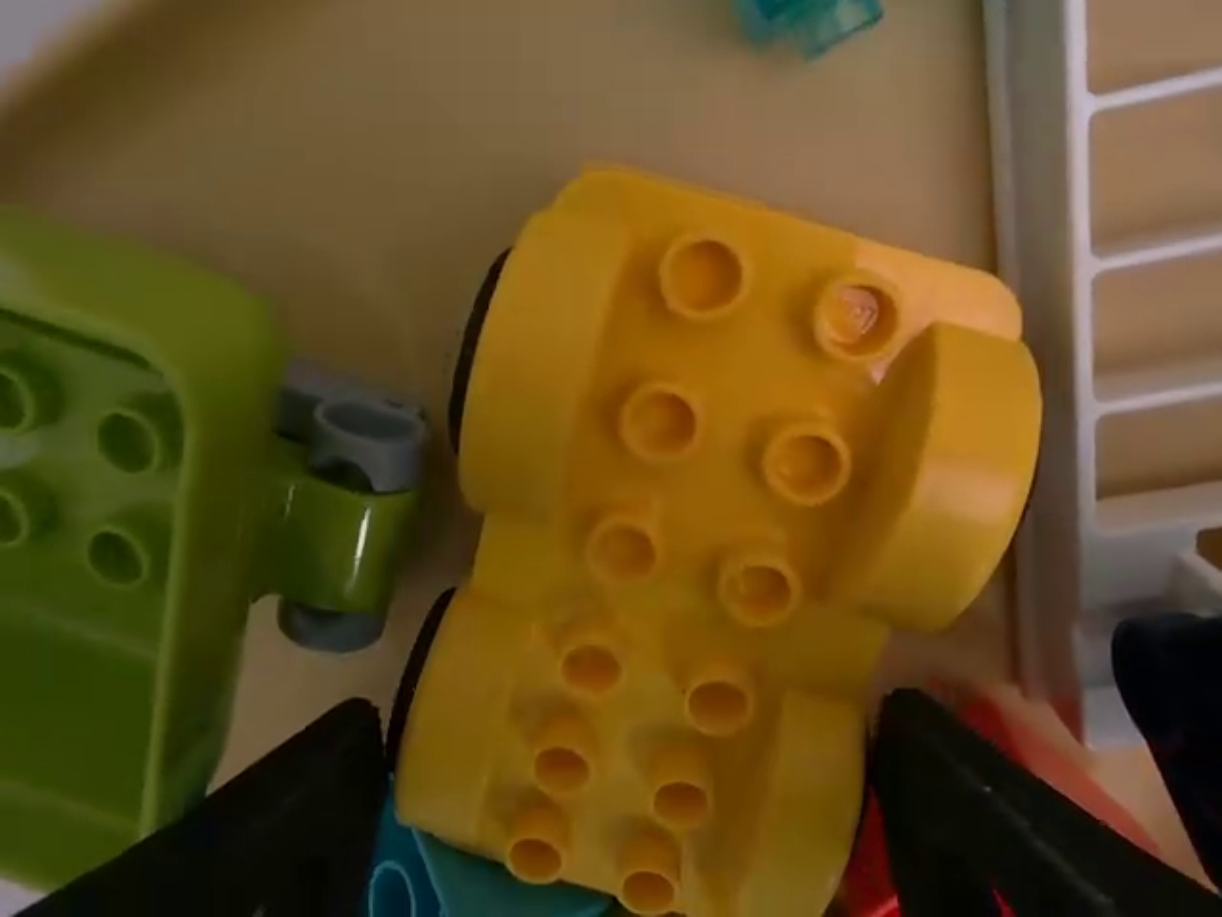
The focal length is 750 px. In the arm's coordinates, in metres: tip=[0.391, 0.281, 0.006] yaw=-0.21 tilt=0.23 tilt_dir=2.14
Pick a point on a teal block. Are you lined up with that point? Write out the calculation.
Teal block: pixel (478, 881)
Going straight down, the gripper lands at: (631, 736)
Offset right in the picture: about -0.018 m
Offset up in the picture: about -0.016 m
Picture right, in the arm's axes = (cos(yaw), sin(yaw)) = (cos(-0.21), sin(-0.21)) = (0.978, -0.208)
Picture up, in the arm's axes = (-sin(yaw), cos(yaw)) = (0.208, 0.978)
Move = offset right * picture right + offset up * picture up = -0.018 * (0.978, -0.208) + (-0.016) * (0.208, 0.978) = (-0.021, -0.012) m
New position = tip + move = (0.391, 0.281) + (-0.021, -0.012) = (0.370, 0.269) m
Length of the move = sqrt((-0.021)^2 + (-0.012)^2) = 0.024 m
Lined up (within 0.02 m)? 0.024 >= 0.02, so no
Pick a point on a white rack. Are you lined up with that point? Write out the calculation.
White rack: pixel (1045, 342)
Going straight down, the gripper lands at: (631, 736)
Offset right in the picture: about 0.049 m
Offset up in the picture: about 0.048 m
Picture right, in the arm's axes = (cos(yaw), sin(yaw)) = (cos(-0.21), sin(-0.21)) = (0.978, -0.208)
Picture up, in the arm's axes = (-sin(yaw), cos(yaw)) = (0.208, 0.978)
Move = offset right * picture right + offset up * picture up = 0.049 * (0.978, -0.208) + 0.048 * (0.208, 0.978) = (0.058, 0.037) m
New position = tip + move = (0.391, 0.281) + (0.058, 0.037) = (0.449, 0.318) m
Length of the move = sqrt(0.058^2 + 0.037^2) = 0.069 m
Lined up (within 0.02 m)? 0.069 >= 0.02, so no
